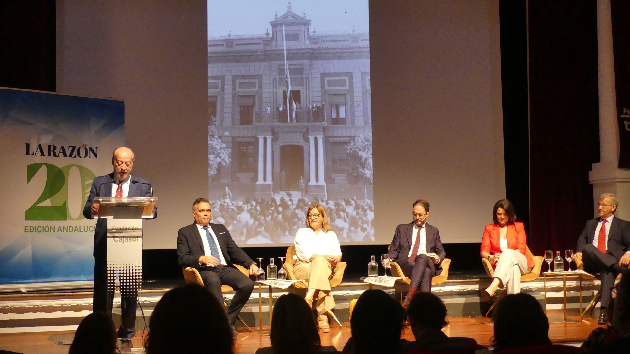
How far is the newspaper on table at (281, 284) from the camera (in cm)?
481.2
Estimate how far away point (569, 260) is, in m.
5.30
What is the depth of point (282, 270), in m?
5.00
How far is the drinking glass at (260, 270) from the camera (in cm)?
473.4
